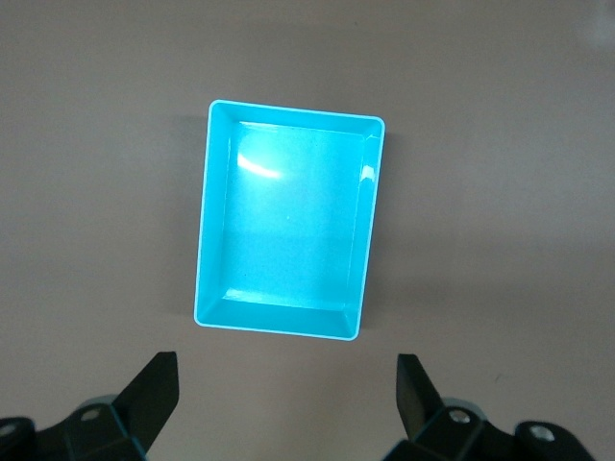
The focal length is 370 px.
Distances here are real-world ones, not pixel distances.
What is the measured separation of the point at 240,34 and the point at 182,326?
49.2cm

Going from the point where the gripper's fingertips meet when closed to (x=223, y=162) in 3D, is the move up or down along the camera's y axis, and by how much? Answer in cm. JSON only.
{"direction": "up", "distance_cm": 17.4}

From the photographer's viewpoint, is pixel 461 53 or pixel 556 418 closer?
pixel 461 53

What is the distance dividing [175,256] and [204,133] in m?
0.210

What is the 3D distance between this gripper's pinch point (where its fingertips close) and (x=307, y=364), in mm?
516

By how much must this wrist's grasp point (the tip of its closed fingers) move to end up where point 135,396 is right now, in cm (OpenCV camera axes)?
(-4.5, -1.1, -4.7)

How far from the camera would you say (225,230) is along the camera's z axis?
2.039 ft

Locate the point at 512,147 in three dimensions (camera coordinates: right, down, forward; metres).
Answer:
(0.336, -0.145, 0.614)

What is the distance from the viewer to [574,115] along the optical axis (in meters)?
0.609

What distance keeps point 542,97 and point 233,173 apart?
52.1 centimetres

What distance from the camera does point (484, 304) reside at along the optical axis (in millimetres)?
645

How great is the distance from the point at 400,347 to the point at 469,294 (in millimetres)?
151

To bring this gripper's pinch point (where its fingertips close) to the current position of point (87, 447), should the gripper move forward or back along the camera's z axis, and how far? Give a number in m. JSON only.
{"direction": "back", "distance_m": 0.076}

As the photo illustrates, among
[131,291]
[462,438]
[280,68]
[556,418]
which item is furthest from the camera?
[556,418]

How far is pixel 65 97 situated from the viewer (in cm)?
59.2

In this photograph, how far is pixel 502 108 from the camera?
60.6cm

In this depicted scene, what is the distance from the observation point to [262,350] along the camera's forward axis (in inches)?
25.53

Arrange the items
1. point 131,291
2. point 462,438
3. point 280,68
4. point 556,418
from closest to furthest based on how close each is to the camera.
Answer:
point 462,438, point 280,68, point 131,291, point 556,418

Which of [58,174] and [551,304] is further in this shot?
[551,304]

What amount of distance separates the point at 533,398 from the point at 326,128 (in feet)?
1.985

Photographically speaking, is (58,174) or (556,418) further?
(556,418)

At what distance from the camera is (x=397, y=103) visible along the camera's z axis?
1.976 ft

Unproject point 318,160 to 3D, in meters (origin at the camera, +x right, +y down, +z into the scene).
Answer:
(0.013, -0.121, 0.612)

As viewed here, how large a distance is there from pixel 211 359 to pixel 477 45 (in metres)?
0.686

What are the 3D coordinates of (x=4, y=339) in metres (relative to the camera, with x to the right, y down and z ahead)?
(-0.528, 0.181, 0.638)

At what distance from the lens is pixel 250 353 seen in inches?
25.56

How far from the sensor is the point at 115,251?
24.54 inches
